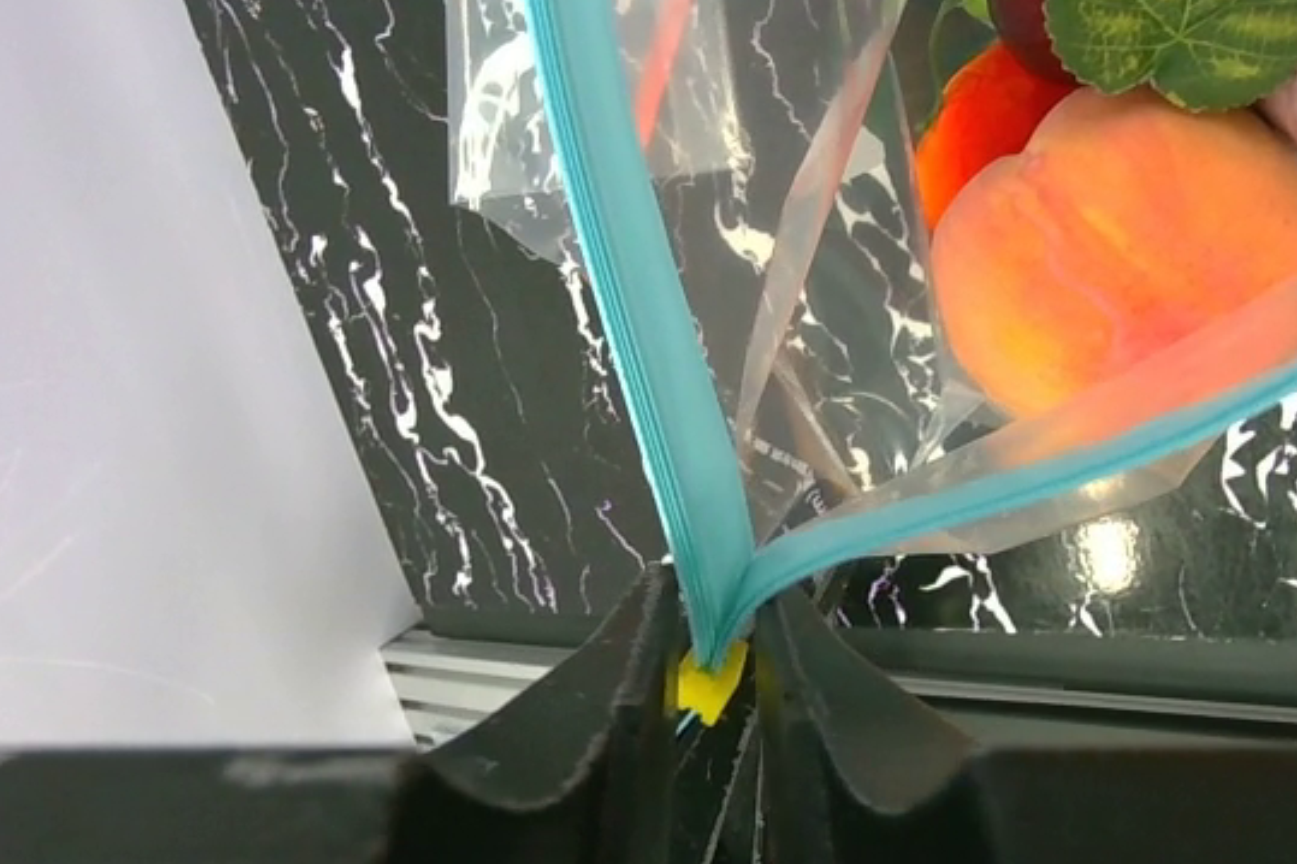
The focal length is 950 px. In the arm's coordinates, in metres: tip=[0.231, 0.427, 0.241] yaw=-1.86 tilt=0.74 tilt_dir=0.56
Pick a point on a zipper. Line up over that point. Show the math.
Zipper: at (602, 244)
Spot straight below the gripper: (715, 592)
Offset right in the picture ≈ -0.011 m
Offset up in the picture ≈ 0.055 m
Picture right, in the arm's axes = (cos(yaw), sin(yaw)) = (cos(-1.86), sin(-1.86)) = (-0.285, -0.958)
Picture up, in the arm's axes = (-sin(yaw), cos(yaw)) = (0.958, -0.285)
Move = offset right * picture right + offset up * picture up = -0.011 * (-0.285, -0.958) + 0.055 * (0.958, -0.285) = (0.056, -0.005) m
Target = tip + move = (0.231, 0.427) + (0.056, -0.005) = (0.287, 0.422) m
Distance to move = sqrt(0.056^2 + (-0.005)^2) = 0.056 m
Lined up to begin with (within 0.02 m)? 0.056 >= 0.02, so no
